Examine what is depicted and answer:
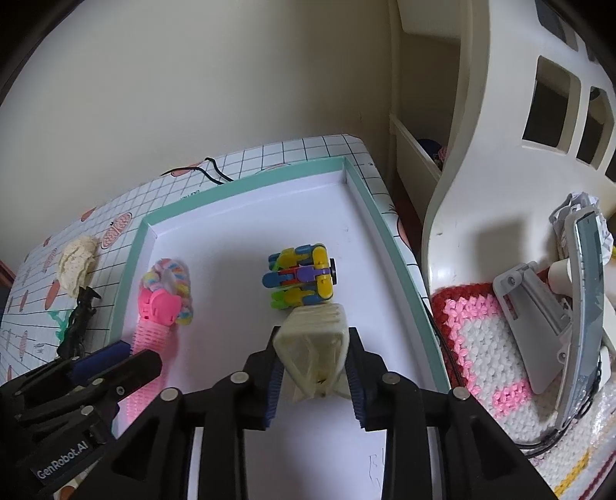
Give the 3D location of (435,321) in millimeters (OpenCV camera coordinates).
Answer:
(91, 37, 156)

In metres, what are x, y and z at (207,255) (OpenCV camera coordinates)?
(-0.095, -0.014, 0.200)

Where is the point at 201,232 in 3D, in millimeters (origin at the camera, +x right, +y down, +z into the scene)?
(-111, -39, 218)

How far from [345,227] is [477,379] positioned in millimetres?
162

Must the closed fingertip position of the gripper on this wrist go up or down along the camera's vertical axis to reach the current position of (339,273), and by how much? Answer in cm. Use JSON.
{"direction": "up", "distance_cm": 3.5}

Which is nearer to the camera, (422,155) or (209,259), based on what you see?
(209,259)

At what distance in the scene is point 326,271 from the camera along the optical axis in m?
0.135

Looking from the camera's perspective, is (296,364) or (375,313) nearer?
(296,364)

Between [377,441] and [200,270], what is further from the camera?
[200,270]

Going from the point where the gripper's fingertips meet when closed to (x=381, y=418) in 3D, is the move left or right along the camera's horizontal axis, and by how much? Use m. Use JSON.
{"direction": "right", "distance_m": 0.022}

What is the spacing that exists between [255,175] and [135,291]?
0.163 meters

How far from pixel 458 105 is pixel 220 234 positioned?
25.4 cm

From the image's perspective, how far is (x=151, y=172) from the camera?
376 mm

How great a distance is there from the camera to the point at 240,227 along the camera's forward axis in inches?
8.40

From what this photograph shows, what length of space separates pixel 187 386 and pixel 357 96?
44.0 cm

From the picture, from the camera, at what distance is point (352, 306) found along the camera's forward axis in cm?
15.9

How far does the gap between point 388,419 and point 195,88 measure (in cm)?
45.4

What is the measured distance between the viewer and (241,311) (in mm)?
167

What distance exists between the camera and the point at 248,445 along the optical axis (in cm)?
11.5

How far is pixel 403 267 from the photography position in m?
0.138

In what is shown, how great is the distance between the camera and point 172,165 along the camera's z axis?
1.230 feet

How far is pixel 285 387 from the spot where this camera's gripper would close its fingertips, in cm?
4.1

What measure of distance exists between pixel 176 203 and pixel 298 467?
0.255 metres

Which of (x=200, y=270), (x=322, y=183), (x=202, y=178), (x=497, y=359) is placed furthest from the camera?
(x=202, y=178)

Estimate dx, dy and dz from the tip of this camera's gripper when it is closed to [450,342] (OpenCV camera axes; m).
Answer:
(0.098, 0.015, 0.016)

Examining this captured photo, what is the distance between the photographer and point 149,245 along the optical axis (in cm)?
21.7

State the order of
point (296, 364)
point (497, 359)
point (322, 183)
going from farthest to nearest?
point (322, 183) → point (497, 359) → point (296, 364)
